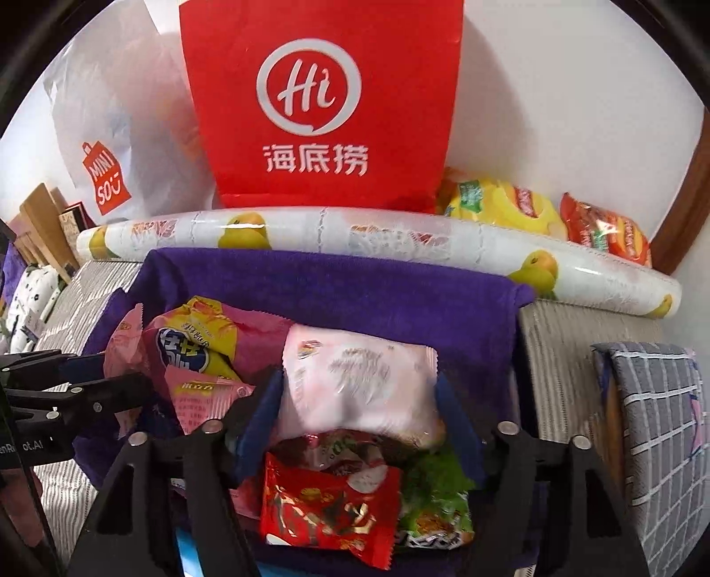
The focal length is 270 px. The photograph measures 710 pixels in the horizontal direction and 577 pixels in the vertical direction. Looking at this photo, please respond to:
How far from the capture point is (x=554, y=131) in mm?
222

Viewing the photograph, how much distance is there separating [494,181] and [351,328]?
22.5cm

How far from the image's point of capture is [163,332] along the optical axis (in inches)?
4.91

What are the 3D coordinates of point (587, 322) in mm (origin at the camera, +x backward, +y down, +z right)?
(-215, 22, 240)

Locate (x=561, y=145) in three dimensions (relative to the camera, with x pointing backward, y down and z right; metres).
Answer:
(-0.233, -0.198, 0.253)

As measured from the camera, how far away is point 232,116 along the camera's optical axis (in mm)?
176

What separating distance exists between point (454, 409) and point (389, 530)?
0.06 m

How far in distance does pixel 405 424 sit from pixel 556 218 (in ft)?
0.99

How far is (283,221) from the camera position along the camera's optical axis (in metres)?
0.20

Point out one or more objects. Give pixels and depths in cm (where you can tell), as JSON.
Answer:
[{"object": "pale pink packet", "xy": [359, 381], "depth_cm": 10.5}, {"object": "grey checked cloth", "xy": [656, 417]}, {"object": "fruit-print roll", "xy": [399, 244], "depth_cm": 19.9}]

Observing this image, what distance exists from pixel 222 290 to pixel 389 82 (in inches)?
8.47

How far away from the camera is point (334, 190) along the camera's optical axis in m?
0.23

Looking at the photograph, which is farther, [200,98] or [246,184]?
[246,184]

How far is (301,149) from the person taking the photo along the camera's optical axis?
20.1cm

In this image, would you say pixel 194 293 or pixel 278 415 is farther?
pixel 194 293

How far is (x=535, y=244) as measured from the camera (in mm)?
190

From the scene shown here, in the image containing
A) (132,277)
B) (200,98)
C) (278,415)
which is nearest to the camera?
(278,415)

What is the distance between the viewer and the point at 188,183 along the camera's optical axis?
0.24 m
